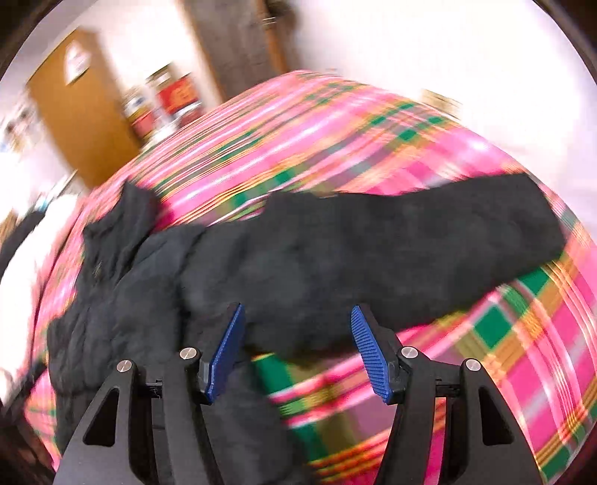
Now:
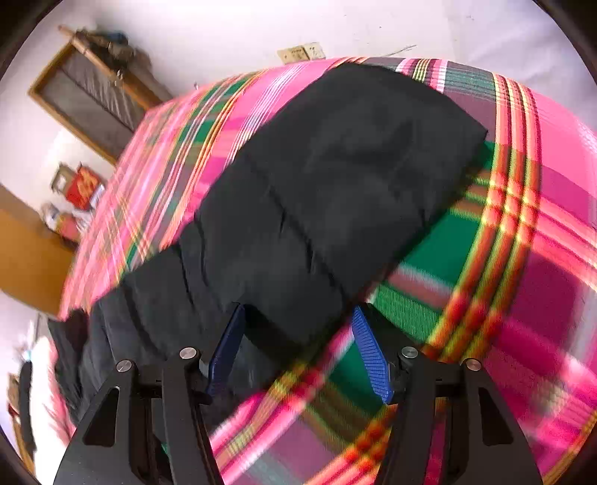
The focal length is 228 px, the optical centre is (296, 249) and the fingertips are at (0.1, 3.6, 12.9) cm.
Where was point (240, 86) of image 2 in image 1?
[439, 122]
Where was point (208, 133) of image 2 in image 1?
[409, 138]
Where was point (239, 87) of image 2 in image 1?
[438, 122]
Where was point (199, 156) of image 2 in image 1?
[397, 149]
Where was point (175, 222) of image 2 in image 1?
[363, 183]
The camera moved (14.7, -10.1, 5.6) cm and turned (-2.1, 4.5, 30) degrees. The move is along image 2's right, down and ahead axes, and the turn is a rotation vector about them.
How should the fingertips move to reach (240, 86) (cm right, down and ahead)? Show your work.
Same point in image 1: (439, 122)
Lens distortion: too large to triangulate
Estimated depth ≈ 20.7 cm
Right of the camera ≈ -6.4 cm
Down from the camera ≈ -18.6 cm
Offset = (right, down, depth) - fingertips = (-6.4, -18.6, 20.7) - (0.1, 3.6, 12.9) = (-6.5, -22.2, 7.8) cm
Between the fingers? no
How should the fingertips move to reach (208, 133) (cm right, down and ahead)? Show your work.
Same point in image 1: (409, 138)
Lens distortion: too large to triangulate
Estimated depth ≈ 21.8 cm
Right of the camera ≈ -9.9 cm
Down from the camera ≈ -12.9 cm
Offset = (right, down, depth) - fingertips = (-9.9, -12.9, 21.8) - (0.1, 3.6, 12.9) = (-10.0, -16.5, 8.9) cm
Between the fingers? no
